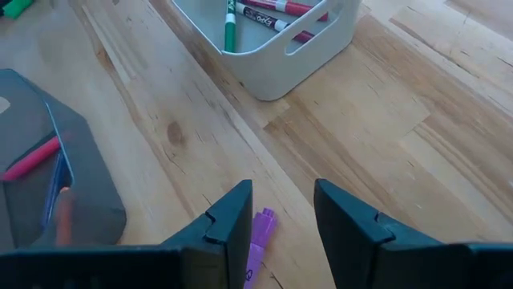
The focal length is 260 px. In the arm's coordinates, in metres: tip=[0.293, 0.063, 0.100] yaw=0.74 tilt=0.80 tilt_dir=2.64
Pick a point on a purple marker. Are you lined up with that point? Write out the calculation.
Purple marker: pixel (264, 220)
Spot straight below the gripper: (318, 218)
Offset right in the picture ≈ -0.042 m
Offset up in the picture ≈ -0.001 m
Picture right, in the arm's axes = (cos(yaw), sin(yaw)) = (cos(0.74), sin(0.74)) = (0.738, 0.674)
Picture up, in the arm's axes = (-sin(yaw), cos(yaw)) = (-0.674, 0.738)
Move = offset right · picture right + offset up · picture up = -0.042 · (0.738, 0.674) + (-0.001) · (-0.674, 0.738) = (-0.030, -0.029) m
Goal = tip + move = (0.293, 0.063) + (-0.030, -0.029) = (0.263, 0.034) m
Distance to move = √((-0.030)² + (-0.029)²) = 0.042 m
Lined up (within 0.02 m)? 0.042 ≥ 0.02, so no
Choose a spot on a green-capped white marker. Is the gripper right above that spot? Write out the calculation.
Green-capped white marker: pixel (230, 13)
Spot straight below the gripper: (318, 218)
Offset right in the picture ≈ -0.078 m
Offset up in the picture ≈ 0.224 m
Picture right, in the arm's axes = (cos(yaw), sin(yaw)) = (cos(0.74), sin(0.74)) = (0.738, 0.674)
Picture up, in the arm's axes = (-sin(yaw), cos(yaw)) = (-0.674, 0.738)
Move = offset right · picture right + offset up · picture up = -0.078 · (0.738, 0.674) + 0.224 · (-0.674, 0.738) = (-0.209, 0.113) m
Goal = tip + move = (0.293, 0.063) + (-0.209, 0.113) = (0.084, 0.176) m
Distance to move = √((-0.209)² + 0.113²) = 0.238 m
Lined up (within 0.02 m)? 0.238 ≥ 0.02, so no
